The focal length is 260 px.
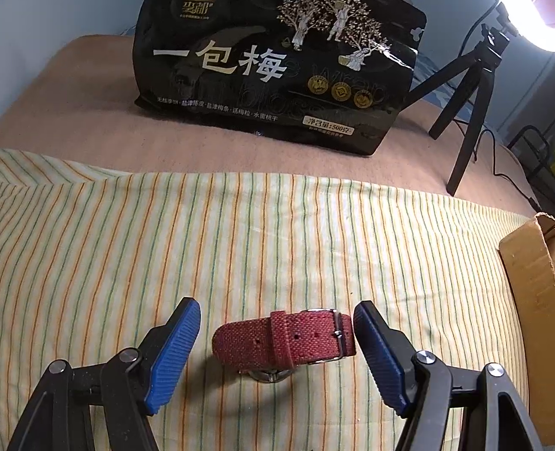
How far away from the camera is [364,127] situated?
0.216 meters

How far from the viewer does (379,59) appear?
0.178m

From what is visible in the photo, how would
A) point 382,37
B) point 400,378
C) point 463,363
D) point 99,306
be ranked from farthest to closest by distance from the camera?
point 382,37
point 463,363
point 99,306
point 400,378

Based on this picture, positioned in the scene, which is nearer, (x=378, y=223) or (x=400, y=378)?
(x=400, y=378)

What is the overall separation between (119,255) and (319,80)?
193 mm

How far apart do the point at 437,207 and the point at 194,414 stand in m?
0.254

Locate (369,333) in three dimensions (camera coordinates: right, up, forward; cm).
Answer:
(3.6, -4.2, 9.2)

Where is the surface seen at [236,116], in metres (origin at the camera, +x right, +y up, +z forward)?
(-0.035, 0.093, 0.211)

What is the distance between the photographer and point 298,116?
0.211 m

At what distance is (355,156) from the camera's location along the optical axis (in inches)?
9.37

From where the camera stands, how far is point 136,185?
153 mm

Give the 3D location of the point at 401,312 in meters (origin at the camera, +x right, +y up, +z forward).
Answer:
(0.083, -0.057, 0.155)

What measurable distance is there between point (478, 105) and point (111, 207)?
346 mm

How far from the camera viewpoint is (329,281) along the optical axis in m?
0.156

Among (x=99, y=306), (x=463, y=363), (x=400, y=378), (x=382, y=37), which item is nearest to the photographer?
(x=400, y=378)

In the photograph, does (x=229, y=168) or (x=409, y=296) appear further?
(x=229, y=168)

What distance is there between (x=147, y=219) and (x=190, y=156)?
0.064 m

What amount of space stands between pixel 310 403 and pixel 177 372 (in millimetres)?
75

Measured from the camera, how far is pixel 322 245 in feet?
0.552

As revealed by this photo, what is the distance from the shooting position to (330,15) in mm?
158

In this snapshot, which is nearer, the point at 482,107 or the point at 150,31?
the point at 150,31

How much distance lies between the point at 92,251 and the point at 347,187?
183 millimetres

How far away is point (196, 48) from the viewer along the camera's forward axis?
0.170 metres
